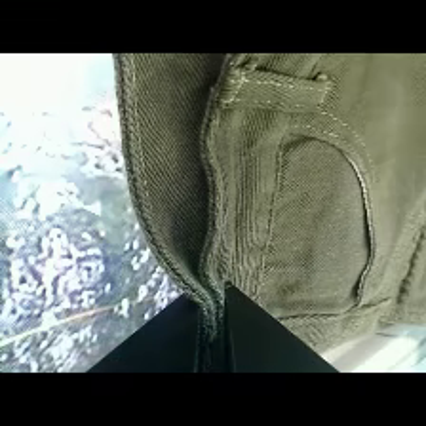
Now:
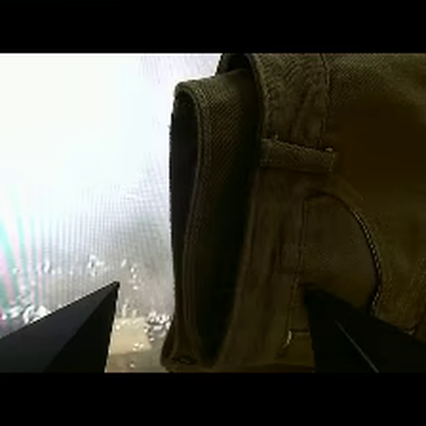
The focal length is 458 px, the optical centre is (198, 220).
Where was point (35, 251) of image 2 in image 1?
out of view
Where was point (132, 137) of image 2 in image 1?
out of view
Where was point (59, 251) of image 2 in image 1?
out of view
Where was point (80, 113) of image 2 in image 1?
out of view
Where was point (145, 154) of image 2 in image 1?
out of view
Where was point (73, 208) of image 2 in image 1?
out of view
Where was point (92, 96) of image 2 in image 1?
out of view
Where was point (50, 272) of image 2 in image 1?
out of view
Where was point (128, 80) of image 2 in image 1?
out of view
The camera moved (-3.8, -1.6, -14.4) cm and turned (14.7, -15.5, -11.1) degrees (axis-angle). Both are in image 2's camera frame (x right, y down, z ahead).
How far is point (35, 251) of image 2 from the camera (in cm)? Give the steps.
Same point in image 1: out of view, so can't triangulate
Estimated depth ≈ 23.6 cm
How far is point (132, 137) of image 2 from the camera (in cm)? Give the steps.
Same point in image 1: out of view, so can't triangulate
Estimated depth ≈ 24.3 cm
